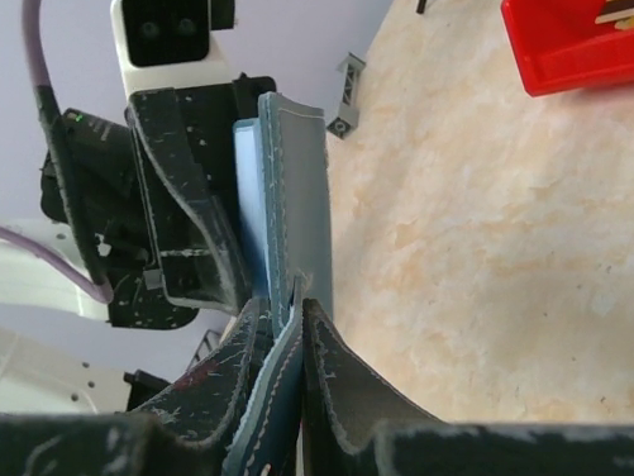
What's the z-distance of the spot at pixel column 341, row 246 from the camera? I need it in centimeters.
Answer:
From the lens, the spot at pixel column 341, row 246 is about 60.4 cm away.
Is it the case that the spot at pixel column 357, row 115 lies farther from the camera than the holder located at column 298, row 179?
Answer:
yes
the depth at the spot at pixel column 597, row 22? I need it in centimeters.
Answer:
The estimated depth of the spot at pixel column 597, row 22 from the camera is 39.3 cm.
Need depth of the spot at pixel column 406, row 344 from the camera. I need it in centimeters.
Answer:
Measured from the camera, the spot at pixel column 406, row 344 is 43.5 cm away.
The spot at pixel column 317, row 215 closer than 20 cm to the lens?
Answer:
yes
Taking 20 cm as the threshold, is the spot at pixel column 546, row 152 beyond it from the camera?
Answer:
yes
